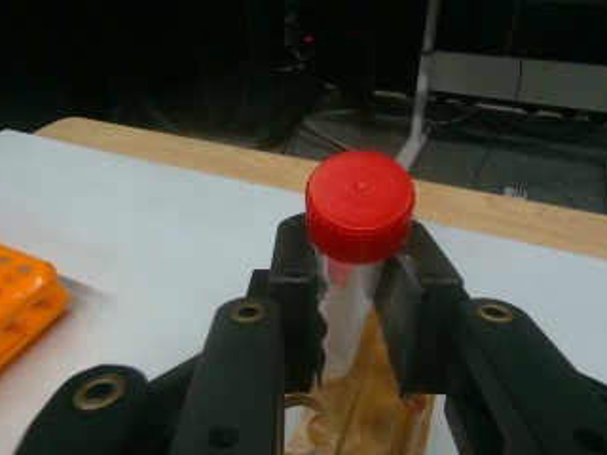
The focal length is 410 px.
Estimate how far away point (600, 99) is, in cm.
137.5
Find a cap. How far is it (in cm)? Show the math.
Pixel: (359, 194)
Endpoints: (360, 150), (360, 262)
Size in pixels = 262 − 150 = 112 px
Physical size ≈ 1.9 cm
Distance = focal length × physical size / size in pixels = 410 × 1.9 / 112 = 7.0 cm
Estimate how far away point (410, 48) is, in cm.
194.1
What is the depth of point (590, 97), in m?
1.384
